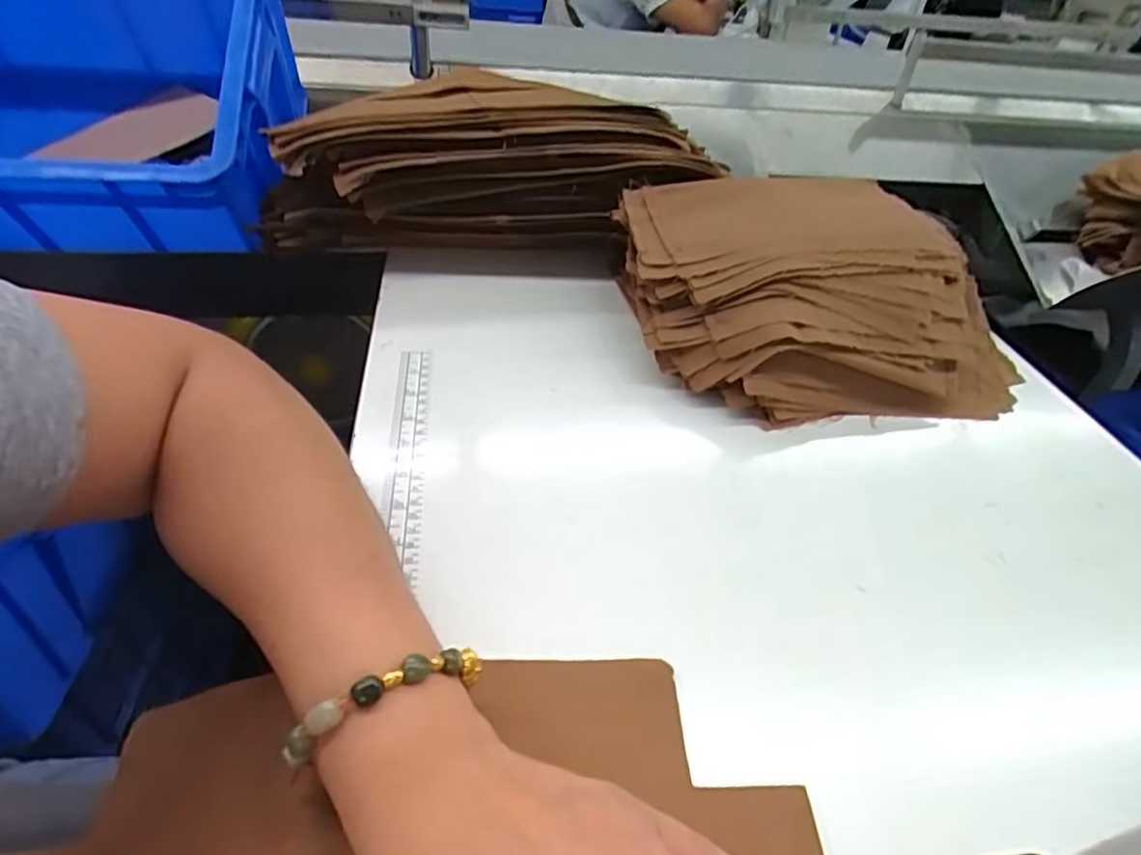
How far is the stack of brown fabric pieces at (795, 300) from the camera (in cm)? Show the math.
Edges: (630, 308), (979, 295)
Real size ≈ 27.1 cm
Size in pixels = √((979 - 630)² + (308 - 295)²) = 349 px
Focal length ≈ 610 px
Depth = focal length · real size / size in pixels = 610 · 27.1 / 349 = 47.4 cm
